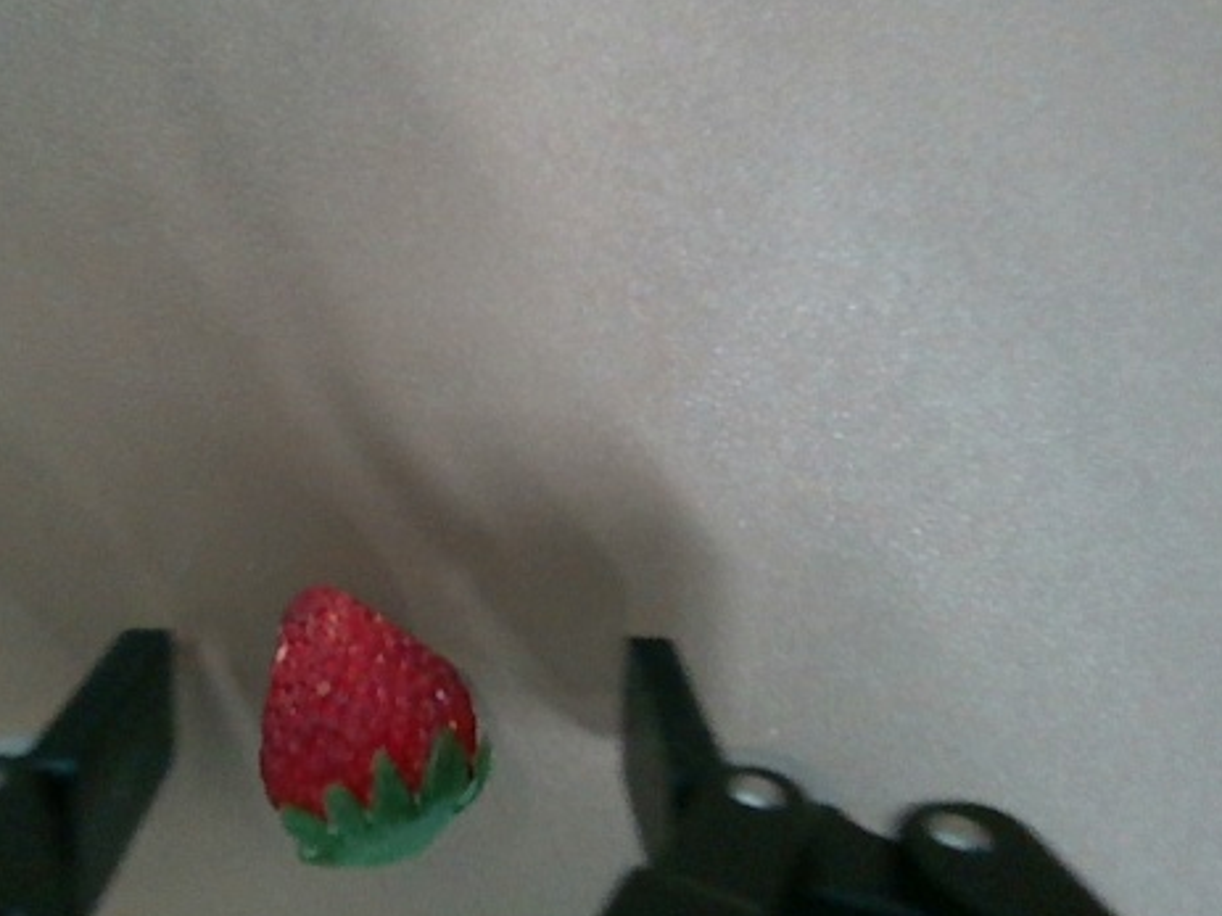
The z-distance from the camera to the small red strawberry at [376, 758] is 5 inches.
